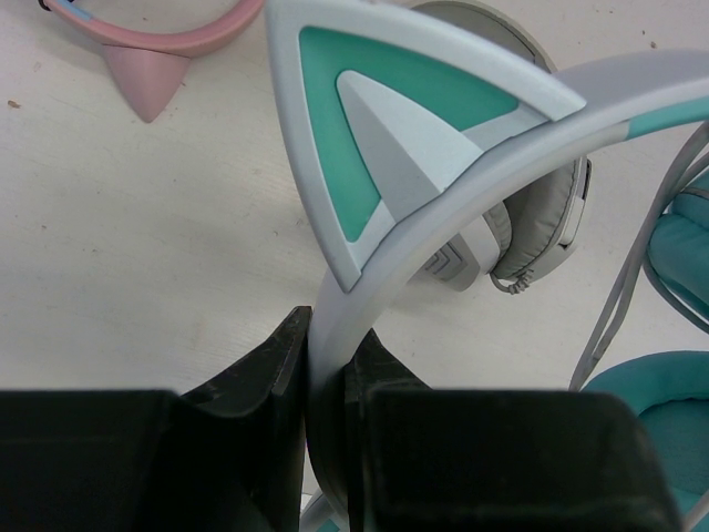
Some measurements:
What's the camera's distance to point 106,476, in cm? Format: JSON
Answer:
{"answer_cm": 3.1}
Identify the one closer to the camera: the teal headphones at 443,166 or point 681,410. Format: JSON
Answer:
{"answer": "teal headphones at 443,166"}
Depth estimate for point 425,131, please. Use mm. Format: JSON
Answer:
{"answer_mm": 74}
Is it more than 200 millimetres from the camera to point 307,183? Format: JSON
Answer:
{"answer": false}
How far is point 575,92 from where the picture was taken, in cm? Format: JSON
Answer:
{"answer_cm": 7.6}
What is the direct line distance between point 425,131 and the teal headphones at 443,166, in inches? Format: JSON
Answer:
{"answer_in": 0.3}
